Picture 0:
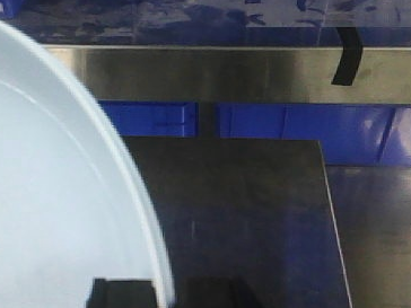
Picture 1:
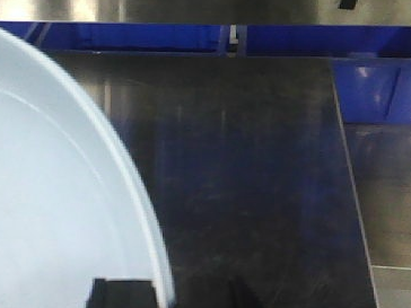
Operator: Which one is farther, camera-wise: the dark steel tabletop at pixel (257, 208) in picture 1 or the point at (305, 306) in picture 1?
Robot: The dark steel tabletop at pixel (257, 208) in picture 1.
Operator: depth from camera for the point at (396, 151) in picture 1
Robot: 47.8 inches.
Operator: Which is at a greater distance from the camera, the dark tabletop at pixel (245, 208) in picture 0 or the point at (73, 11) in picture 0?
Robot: The point at (73, 11) in picture 0.
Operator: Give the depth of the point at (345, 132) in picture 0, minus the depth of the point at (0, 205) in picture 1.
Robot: 37.2 inches.
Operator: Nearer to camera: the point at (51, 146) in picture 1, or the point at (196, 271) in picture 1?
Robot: The point at (51, 146) in picture 1.
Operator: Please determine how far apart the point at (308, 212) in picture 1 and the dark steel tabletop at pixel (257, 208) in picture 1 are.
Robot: 1.7 inches.
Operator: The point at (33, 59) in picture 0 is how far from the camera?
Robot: 5.3 inches.
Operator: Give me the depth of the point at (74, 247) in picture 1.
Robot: 6.0 inches.
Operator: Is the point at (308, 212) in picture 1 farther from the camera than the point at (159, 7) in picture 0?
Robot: No.
